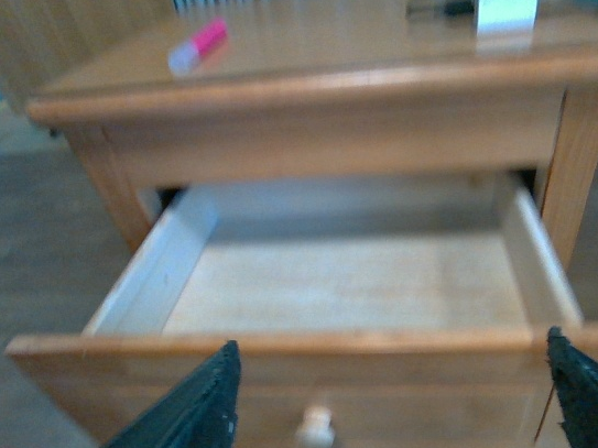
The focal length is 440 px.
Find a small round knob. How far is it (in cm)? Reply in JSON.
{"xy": [317, 426], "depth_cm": 28.3}
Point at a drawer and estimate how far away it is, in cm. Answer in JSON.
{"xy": [439, 410], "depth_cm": 27.5}
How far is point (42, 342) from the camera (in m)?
0.277
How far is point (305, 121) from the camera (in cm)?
35.5
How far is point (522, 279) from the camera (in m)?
0.401
